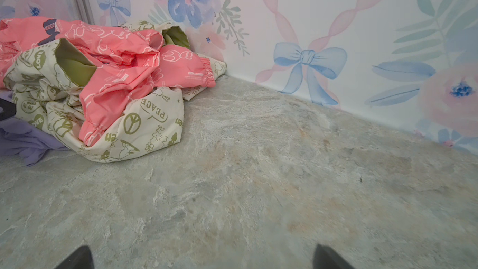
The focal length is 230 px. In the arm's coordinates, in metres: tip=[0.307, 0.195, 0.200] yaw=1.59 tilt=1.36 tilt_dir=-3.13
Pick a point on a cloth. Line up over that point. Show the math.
Cloth: at (8, 137)
Spot straight below the gripper: below the picture
Error right in the picture ≈ -0.303 m
Error up in the picture ≈ 0.239 m
Picture right, in the arm's axes = (cos(yaw), sin(yaw)) = (cos(1.59), sin(1.59)) = (-0.019, 1.000)
Picture up, in the arm's axes = (-sin(yaw), cos(yaw)) = (-1.000, -0.019)
Move = error right × picture right + error up × picture up = -0.303 × (-0.019, 1.000) + 0.239 × (-1.000, -0.019) = (-0.233, -0.308) m
Target = tip + move = (0.307, 0.195) + (-0.233, -0.308) = (0.074, -0.113) m
Distance to move = √((-0.233)² + (-0.308)²) = 0.386 m
Lined up before moving (within 0.02 m)? 0.386 ≥ 0.02, so no
